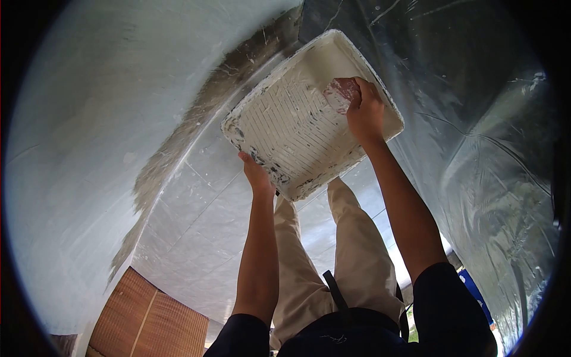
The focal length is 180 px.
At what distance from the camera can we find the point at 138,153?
377 millimetres

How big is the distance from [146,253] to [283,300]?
1793 mm

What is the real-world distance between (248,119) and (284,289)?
1.570ft

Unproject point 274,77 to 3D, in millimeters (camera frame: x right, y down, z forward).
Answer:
(-23, -234, 356)

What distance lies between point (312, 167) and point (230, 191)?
69.8cm

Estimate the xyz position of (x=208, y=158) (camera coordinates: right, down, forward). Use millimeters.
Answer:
(-426, -137, 952)

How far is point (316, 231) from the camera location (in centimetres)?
116.6

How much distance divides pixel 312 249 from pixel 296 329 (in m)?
0.921

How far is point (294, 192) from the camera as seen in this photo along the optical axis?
48.8cm

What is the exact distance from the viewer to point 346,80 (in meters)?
0.306

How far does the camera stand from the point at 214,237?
3.997 ft

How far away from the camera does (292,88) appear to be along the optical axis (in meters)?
0.384

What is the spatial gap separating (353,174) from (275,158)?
65.1 cm

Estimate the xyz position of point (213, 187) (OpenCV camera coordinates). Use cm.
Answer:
(-42.8, 2.5, 103.0)

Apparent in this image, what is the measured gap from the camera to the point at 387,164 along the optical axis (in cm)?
28.3

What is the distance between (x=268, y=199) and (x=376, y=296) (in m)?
0.367

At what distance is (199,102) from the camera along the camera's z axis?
1.691ft

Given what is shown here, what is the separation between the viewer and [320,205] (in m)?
1.061
